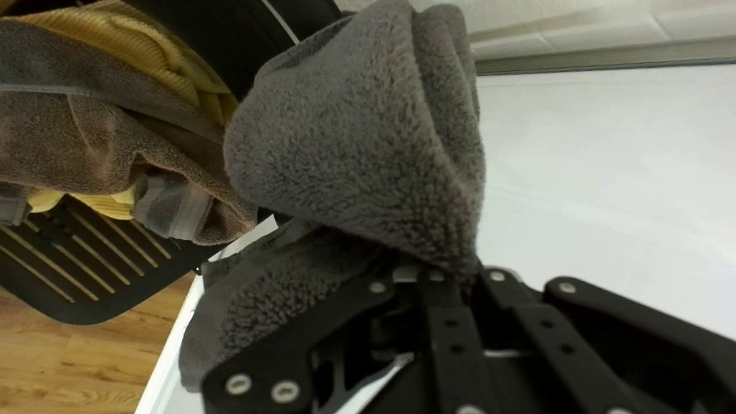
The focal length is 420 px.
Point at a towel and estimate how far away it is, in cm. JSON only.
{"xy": [83, 104], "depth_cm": 48.3}
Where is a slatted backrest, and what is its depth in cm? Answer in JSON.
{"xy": [85, 263], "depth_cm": 68.9}
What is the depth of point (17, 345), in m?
1.10
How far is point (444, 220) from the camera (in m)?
0.12
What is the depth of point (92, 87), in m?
0.48
